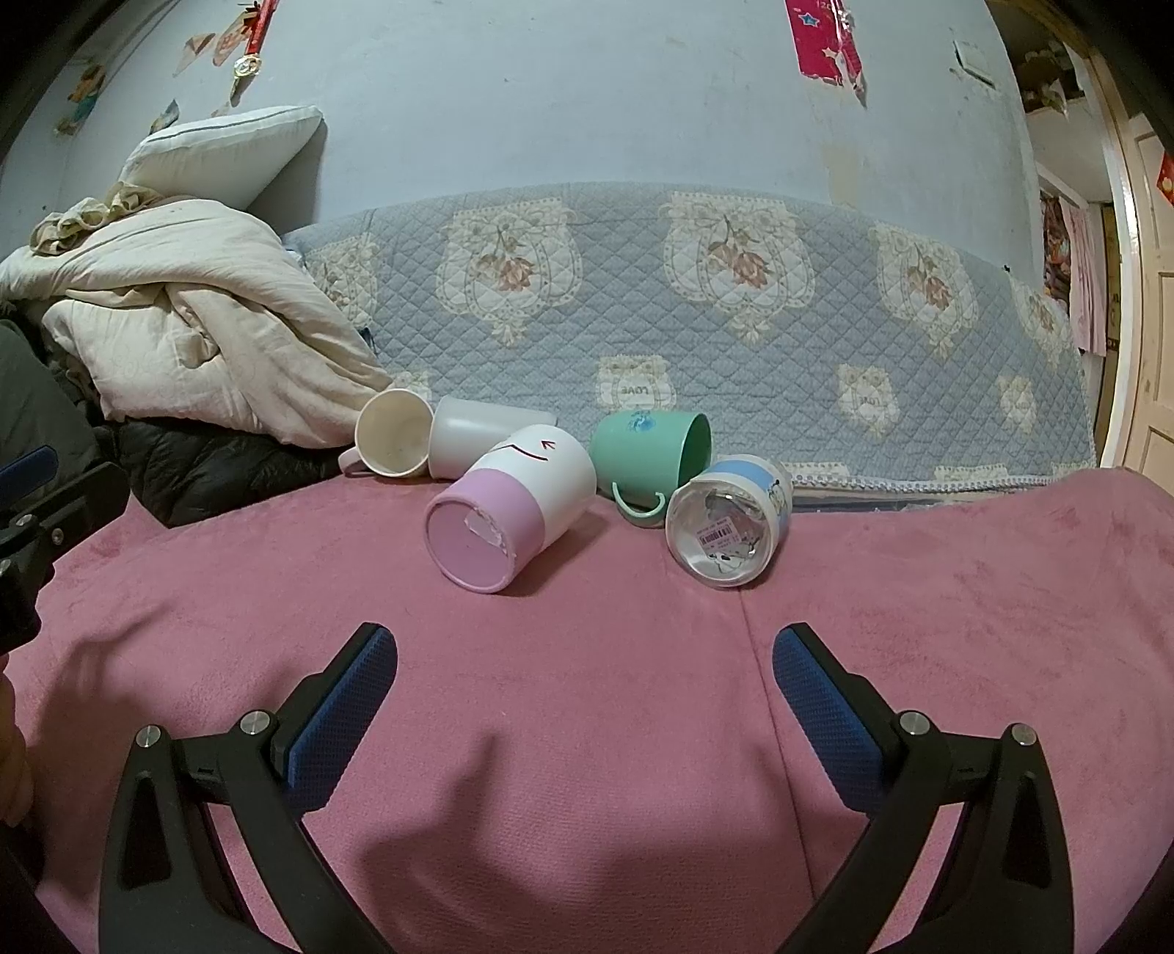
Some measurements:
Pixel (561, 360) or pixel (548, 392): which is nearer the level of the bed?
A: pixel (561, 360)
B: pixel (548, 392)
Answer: B
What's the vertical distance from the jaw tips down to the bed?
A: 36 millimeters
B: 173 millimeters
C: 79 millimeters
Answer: C
